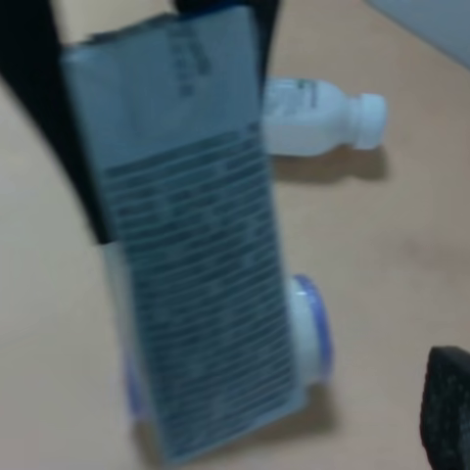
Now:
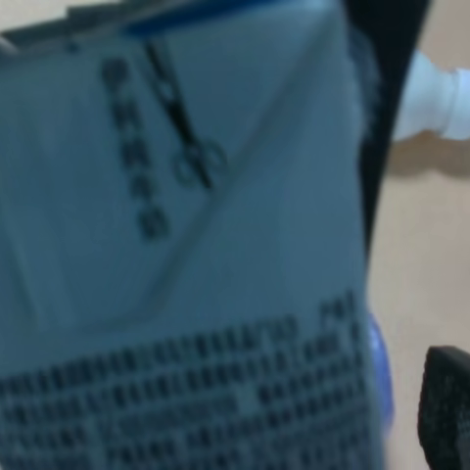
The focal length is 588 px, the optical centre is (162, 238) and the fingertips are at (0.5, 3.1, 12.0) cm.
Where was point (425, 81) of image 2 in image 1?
[336, 104]
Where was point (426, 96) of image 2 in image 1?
[338, 115]
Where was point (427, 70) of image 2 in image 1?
[337, 95]
